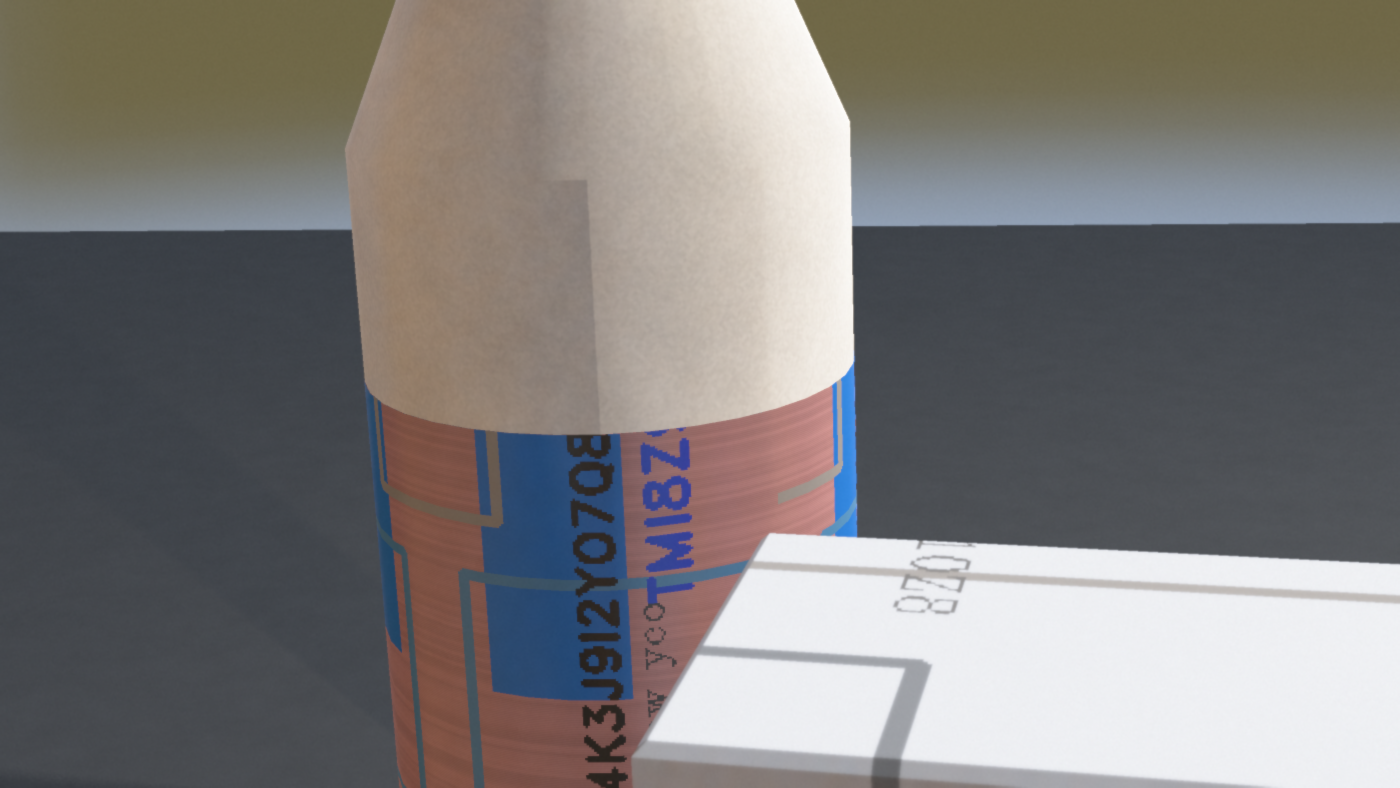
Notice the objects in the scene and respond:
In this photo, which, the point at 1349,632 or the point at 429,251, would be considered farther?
the point at 429,251

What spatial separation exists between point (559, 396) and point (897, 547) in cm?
14.1

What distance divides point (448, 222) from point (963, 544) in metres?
0.149

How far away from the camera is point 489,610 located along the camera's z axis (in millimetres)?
304

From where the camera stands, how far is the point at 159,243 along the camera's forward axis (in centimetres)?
477.6

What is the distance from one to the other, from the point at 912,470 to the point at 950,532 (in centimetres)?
26.2

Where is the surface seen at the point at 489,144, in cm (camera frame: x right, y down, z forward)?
(-2.9, -3.4, 28.5)

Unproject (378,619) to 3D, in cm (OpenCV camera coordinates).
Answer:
(-39.6, 27.8, 258.7)

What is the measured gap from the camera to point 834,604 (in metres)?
0.145

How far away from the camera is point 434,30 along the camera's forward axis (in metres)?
0.293

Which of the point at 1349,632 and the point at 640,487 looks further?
the point at 640,487

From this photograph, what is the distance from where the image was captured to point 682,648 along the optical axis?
303 mm

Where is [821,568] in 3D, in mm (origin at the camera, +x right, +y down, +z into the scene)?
(9, 13, 151)

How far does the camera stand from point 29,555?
285.0cm

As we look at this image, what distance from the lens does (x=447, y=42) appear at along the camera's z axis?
29.0 cm

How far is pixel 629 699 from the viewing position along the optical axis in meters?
0.303

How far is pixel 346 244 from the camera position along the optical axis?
469.1cm

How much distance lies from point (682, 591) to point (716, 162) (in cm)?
6.2

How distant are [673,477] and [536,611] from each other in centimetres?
2.8

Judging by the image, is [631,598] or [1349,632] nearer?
[1349,632]

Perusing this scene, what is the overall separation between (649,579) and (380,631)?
2.299m
